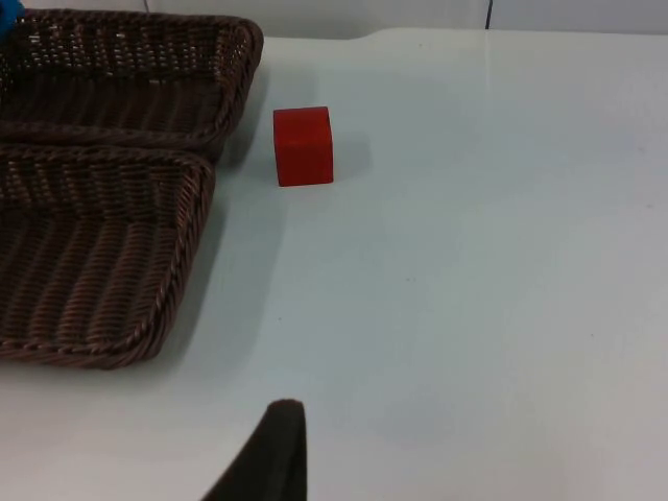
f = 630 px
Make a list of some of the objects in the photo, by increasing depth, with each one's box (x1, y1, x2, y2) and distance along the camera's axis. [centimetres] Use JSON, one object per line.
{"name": "brown wicker basket", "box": [0, 145, 215, 368], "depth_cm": 51.7}
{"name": "red cube", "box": [273, 108, 333, 187], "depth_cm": 54.0}
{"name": "brown wicker basket", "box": [0, 9, 263, 162], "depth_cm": 66.7}

